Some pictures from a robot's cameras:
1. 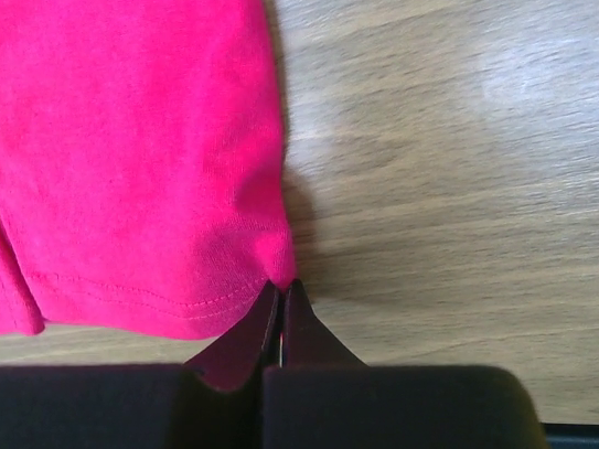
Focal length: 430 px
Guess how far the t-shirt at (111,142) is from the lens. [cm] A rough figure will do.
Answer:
13
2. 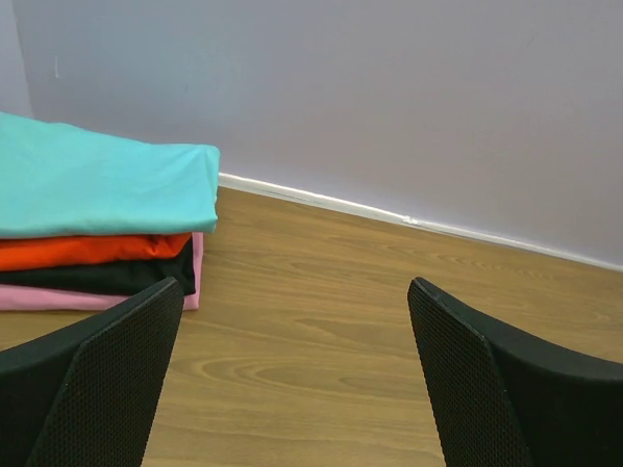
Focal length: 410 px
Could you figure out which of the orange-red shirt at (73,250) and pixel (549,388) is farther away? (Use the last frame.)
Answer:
orange-red shirt at (73,250)
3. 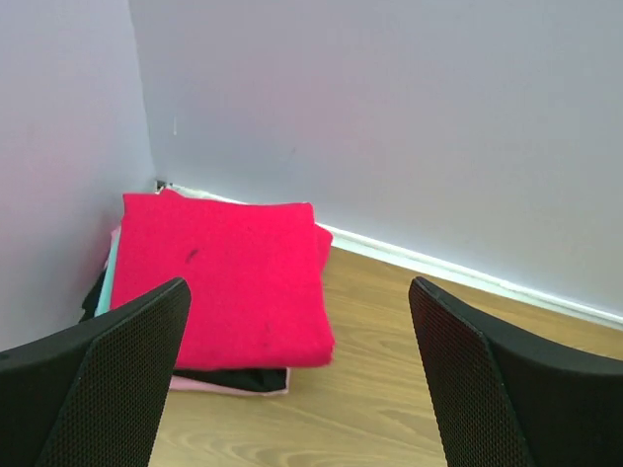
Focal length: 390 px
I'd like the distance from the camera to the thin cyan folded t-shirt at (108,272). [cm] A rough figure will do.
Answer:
42
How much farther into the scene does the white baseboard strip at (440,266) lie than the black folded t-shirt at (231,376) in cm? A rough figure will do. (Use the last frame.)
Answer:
23
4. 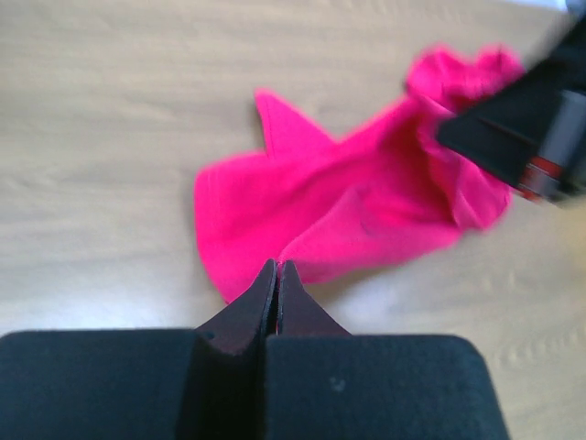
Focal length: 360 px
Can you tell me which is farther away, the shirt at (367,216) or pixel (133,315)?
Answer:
shirt at (367,216)
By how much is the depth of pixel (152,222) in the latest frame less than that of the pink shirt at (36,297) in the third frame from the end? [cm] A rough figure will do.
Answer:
11
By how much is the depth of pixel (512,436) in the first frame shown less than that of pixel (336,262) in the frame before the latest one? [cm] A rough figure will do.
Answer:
58
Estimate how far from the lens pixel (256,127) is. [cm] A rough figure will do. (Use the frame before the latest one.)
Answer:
53
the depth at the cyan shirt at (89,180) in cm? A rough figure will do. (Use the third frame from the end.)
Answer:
43
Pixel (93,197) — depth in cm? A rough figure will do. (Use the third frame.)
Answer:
46
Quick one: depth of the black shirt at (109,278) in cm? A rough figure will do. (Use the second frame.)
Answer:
41
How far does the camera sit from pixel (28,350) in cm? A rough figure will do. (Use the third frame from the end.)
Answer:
8
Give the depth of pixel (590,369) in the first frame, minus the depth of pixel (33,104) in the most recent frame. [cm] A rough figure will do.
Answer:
-16
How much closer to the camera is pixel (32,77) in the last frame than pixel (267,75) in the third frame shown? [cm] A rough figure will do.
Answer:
16
